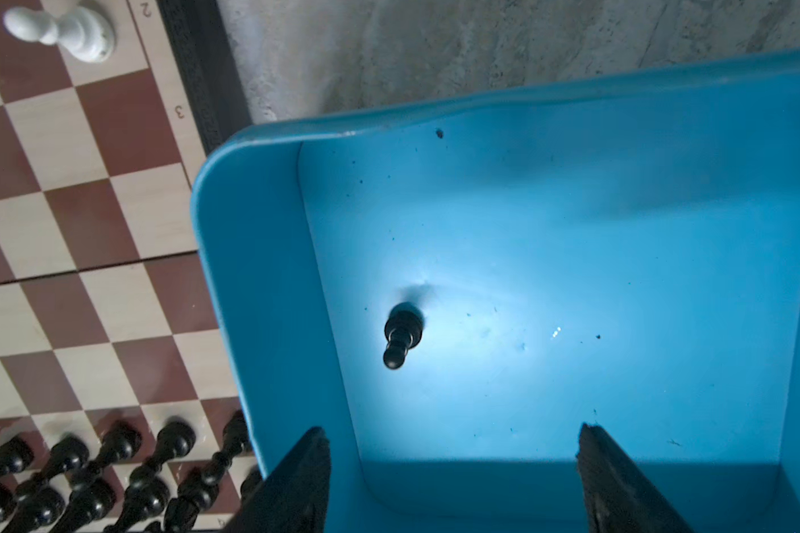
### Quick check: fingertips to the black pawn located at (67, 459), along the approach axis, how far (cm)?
5.6cm.

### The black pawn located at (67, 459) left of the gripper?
Yes.

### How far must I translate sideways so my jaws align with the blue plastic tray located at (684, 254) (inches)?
Right by 3.4in.

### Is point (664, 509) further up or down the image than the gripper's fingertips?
Down.

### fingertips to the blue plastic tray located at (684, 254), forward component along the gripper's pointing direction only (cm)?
6.0cm.

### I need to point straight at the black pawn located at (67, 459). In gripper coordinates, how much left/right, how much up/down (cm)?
Left by 18.0cm / down by 8.4cm.

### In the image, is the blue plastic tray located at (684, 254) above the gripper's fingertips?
Yes.

